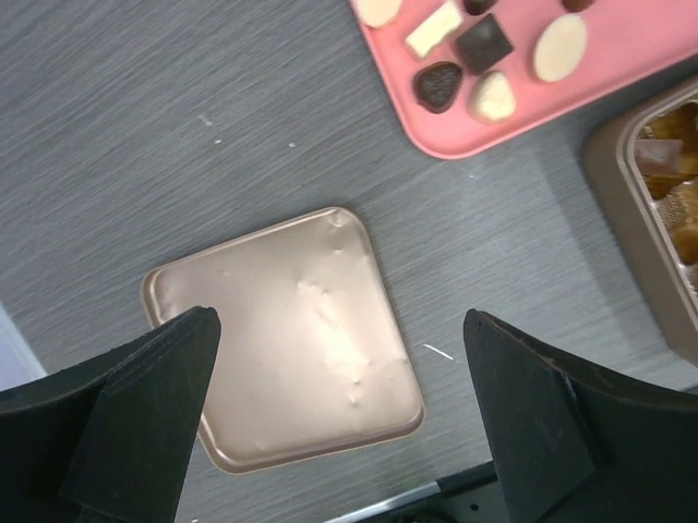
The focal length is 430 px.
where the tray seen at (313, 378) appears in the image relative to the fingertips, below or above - Below.
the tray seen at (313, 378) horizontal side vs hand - Left.
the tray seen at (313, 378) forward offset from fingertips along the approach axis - 66 millimeters.
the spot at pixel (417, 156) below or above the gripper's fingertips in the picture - Above.
